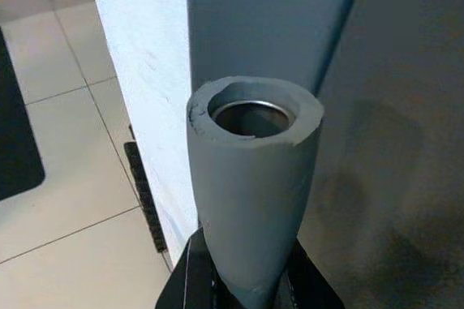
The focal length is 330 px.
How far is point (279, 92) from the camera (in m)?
0.07
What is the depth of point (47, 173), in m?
0.97
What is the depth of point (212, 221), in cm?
6.4
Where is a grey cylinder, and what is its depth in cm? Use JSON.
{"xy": [253, 126], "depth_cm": 6.8}
